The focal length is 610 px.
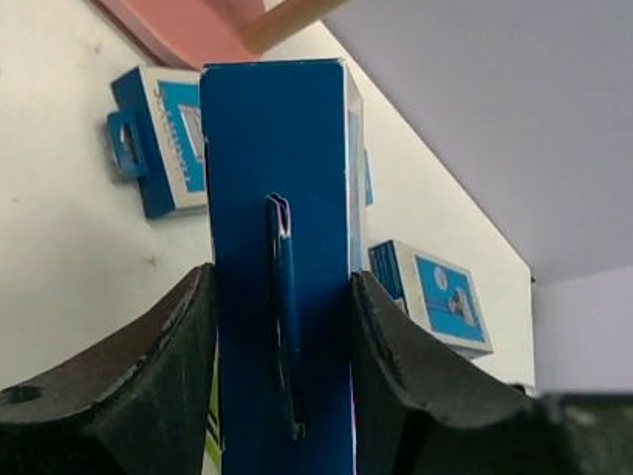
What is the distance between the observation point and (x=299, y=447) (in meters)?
0.150

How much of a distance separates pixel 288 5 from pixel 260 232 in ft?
1.403

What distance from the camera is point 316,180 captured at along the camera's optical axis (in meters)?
0.141

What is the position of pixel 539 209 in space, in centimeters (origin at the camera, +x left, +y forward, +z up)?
(-34.5, 94.5, 4.4)

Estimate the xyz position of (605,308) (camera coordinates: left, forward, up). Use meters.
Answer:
(-0.481, 1.019, -0.118)

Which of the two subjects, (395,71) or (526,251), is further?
(526,251)

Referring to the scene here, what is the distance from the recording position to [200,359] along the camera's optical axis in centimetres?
11.7

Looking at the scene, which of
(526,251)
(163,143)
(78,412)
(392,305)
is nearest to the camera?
(78,412)

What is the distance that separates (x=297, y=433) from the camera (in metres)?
0.147

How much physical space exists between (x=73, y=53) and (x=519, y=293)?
794 millimetres

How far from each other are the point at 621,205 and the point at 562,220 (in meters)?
0.089

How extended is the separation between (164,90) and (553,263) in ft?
2.682

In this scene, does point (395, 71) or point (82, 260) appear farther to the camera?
point (395, 71)

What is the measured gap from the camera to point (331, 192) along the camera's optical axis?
141 mm

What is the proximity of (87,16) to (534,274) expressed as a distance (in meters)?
0.889

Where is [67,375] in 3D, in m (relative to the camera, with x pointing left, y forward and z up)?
(0.034, 0.084, -0.019)

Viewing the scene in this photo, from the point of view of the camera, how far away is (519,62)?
73.0cm

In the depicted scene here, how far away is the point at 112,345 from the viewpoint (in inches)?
3.81

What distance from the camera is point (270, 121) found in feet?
0.464

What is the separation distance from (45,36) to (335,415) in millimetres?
387

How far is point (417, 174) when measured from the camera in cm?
82.4

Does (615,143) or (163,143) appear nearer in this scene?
(163,143)

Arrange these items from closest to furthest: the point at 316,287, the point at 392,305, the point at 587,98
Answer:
the point at 392,305
the point at 316,287
the point at 587,98
